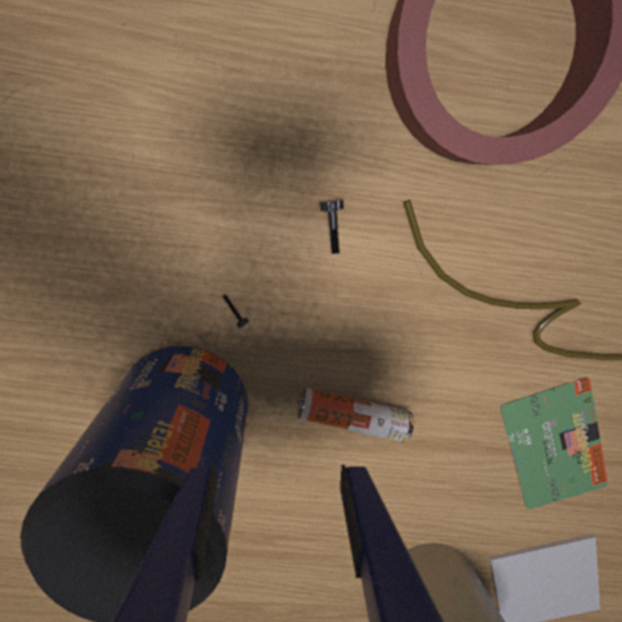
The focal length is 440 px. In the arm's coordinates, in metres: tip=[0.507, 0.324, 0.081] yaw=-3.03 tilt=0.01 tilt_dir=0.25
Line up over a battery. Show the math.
Battery: at (355, 415)
Spot straight below the gripper: (281, 343)
Gap right in the picture: about 0.042 m
Gap up in the picture: about -0.036 m
Picture right, in the arm's axes = (cos(yaw), sin(yaw)) = (cos(-3.03), sin(-3.03)) = (-0.994, -0.111)
Picture up, in the arm's axes = (-sin(yaw), cos(yaw)) = (0.111, -0.994)
Move = gap right * picture right + gap up * picture up = 0.042 * (-0.994, -0.111) + (-0.036) * (0.111, -0.994) = (-0.046, 0.031) m
Goal = tip + move = (0.507, 0.324) + (-0.046, 0.031) = (0.461, 0.355) m
Distance to move = sqrt((-0.046)^2 + 0.031^2) = 0.055 m
Lined up before moving (within 0.02 m)? 0.055 >= 0.02, so no
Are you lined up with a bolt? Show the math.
Bolt: at (236, 313)
Spot straight below the gripper: (281, 343)
Gap right in the picture: about -0.024 m
Gap up in the picture: about 0.020 m
Picture right, in the arm's axes = (cos(yaw), sin(yaw)) = (cos(-3.03), sin(-3.03)) = (-0.994, -0.111)
Picture up, in the arm's axes = (-sin(yaw), cos(yaw)) = (0.111, -0.994)
Move = gap right * picture right + gap up * picture up = -0.024 * (-0.994, -0.111) + 0.020 * (0.111, -0.994) = (0.026, -0.017) m
Goal = tip + move = (0.507, 0.324) + (0.026, -0.017) = (0.533, 0.307) m
Distance to move = sqrt(0.026^2 + (-0.017)^2) = 0.031 m
Lined up (within 0.02 m)? 0.031 >= 0.02, so no
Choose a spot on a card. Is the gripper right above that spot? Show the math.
Card: at (556, 443)
Spot straight below the gripper: (281, 343)
Gap right in the picture: about 0.173 m
Gap up in the picture: about -0.066 m
Picture right, in the arm's axes = (cos(yaw), sin(yaw)) = (cos(-3.03), sin(-3.03)) = (-0.994, -0.111)
Picture up, in the arm's axes = (-sin(yaw), cos(yaw)) = (0.111, -0.994)
Move = gap right * picture right + gap up * picture up = 0.173 * (-0.994, -0.111) + (-0.066) * (0.111, -0.994) = (-0.179, 0.046) m
Goal = tip + move = (0.507, 0.324) + (-0.179, 0.046) = (0.328, 0.370) m
Distance to move = sqrt((-0.179)^2 + 0.046^2) = 0.185 m
Lined up (within 0.02 m)? 0.185 >= 0.02, so no
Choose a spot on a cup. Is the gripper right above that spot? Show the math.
Cup: at (465, 605)
Spot straight below the gripper: (281, 343)
Gap right in the picture: about 0.108 m
Gap up in the picture: about -0.142 m
Picture right, in the arm's axes = (cos(yaw), sin(yaw)) = (cos(-3.03), sin(-3.03)) = (-0.994, -0.111)
Picture up, in the arm's axes = (-sin(yaw), cos(yaw)) = (0.111, -0.994)
Move = gap right * picture right + gap up * picture up = 0.108 * (-0.994, -0.111) + (-0.142) * (0.111, -0.994) = (-0.123, 0.129) m
Goal = tip + move = (0.507, 0.324) + (-0.123, 0.129) = (0.384, 0.453) m
Distance to move = sqrt((-0.123)^2 + 0.129^2) = 0.178 m
Lined up (within 0.02 m)? 0.178 >= 0.02, so no
